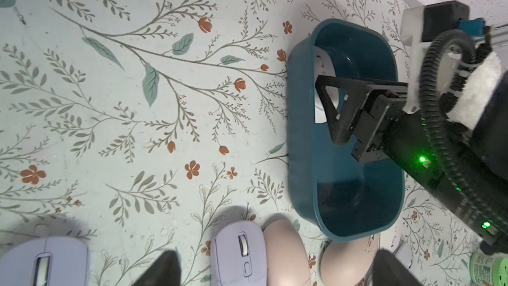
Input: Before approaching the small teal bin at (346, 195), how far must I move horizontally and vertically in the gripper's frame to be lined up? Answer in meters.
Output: right: 0.095 metres / down: 0.191 metres
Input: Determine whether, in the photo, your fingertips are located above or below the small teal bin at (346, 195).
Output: below
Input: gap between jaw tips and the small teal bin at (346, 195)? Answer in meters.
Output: around 0.316 metres
